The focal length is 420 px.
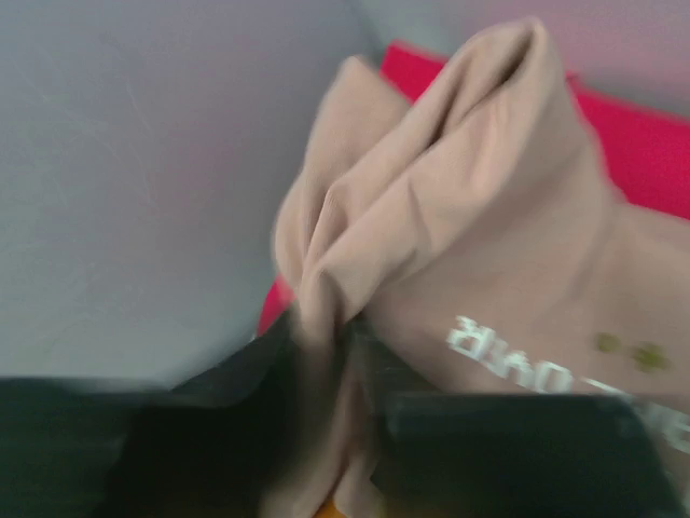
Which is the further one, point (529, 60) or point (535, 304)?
point (535, 304)

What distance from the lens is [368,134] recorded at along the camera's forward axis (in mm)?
160

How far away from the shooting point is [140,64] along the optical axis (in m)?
0.200

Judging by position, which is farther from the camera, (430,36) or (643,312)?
(430,36)

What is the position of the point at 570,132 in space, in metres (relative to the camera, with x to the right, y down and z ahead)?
(0.083, -0.047, 0.153)

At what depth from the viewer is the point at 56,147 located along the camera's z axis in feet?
0.623

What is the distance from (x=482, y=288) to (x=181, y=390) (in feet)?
0.391

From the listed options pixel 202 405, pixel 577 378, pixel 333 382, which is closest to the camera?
pixel 202 405

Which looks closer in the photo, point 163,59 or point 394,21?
point 163,59

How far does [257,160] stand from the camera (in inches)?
11.01

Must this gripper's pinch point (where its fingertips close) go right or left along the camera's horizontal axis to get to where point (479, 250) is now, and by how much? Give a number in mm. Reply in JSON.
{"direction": "right", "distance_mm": 56}

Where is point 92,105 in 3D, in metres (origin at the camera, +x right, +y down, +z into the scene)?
(-0.116, -0.072, 0.193)

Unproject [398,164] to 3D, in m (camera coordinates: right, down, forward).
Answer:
(0.018, -0.032, 0.141)

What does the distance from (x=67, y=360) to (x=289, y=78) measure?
217 millimetres

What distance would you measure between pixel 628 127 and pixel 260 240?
23.4 centimetres

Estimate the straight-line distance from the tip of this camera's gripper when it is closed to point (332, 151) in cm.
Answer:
6.0

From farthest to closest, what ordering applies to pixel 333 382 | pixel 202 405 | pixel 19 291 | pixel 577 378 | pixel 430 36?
1. pixel 430 36
2. pixel 19 291
3. pixel 577 378
4. pixel 333 382
5. pixel 202 405

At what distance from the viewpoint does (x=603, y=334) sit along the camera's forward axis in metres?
0.163

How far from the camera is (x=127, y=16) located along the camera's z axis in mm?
187

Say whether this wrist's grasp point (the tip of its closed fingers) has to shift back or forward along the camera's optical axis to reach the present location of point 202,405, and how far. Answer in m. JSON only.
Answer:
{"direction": "back", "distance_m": 0.085}

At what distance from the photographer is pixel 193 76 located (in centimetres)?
22.2

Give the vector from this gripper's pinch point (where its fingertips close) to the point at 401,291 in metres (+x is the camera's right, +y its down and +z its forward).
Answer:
(0.027, -0.007, 0.002)

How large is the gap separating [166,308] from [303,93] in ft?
0.559

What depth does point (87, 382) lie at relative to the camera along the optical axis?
0.259m

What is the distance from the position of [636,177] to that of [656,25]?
6.2cm

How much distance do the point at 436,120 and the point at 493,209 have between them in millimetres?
37

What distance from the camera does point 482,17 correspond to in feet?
0.720
